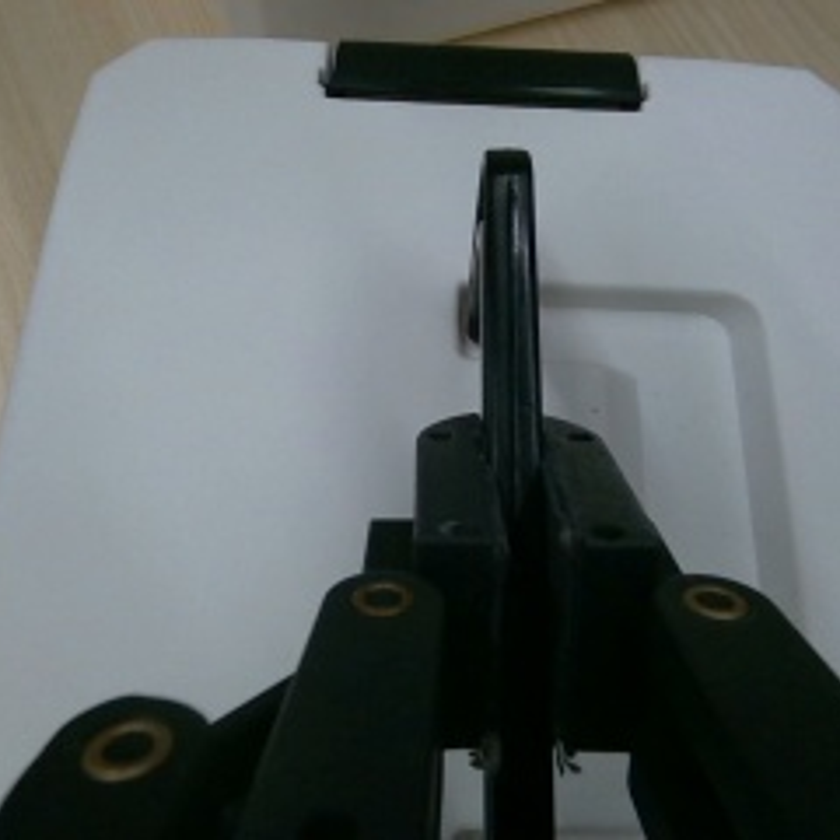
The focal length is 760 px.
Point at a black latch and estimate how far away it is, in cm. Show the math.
Location: (484, 75)
Endpoints: (323, 69), (642, 81)
Span in pixels = sqrt((642 - 323)**2 + (81 - 69)**2) = 319 px
Physical span ~ 6.3 cm
Distance from the camera = focal length * physical span / span in pixels = 760 * 6.3 / 319 = 15.0 cm
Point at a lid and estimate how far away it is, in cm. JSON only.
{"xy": [208, 404], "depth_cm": 11.8}
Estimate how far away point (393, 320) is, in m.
0.129
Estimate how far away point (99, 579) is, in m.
0.103
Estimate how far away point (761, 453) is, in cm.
12.7
